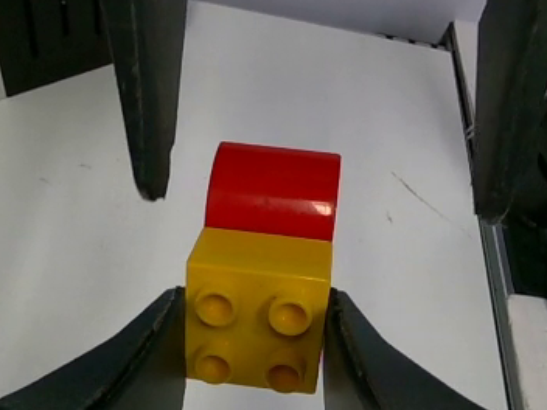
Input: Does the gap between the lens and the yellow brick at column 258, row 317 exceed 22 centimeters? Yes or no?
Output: no
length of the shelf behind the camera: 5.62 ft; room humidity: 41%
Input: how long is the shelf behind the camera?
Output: 5.62 ft
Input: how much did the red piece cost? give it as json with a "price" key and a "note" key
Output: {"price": null, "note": "can't tell the price from a photo"}
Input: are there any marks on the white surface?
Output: yes, there's a thin dark scratch on the right side and a few small faint marks.
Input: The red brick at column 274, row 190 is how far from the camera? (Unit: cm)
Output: 14.8
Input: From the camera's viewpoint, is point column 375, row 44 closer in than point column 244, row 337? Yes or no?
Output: no
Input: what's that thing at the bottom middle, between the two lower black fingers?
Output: it's a yellow toy building brick with round studs on it.
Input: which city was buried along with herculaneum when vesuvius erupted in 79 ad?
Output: pompeii was buried in that eruption.
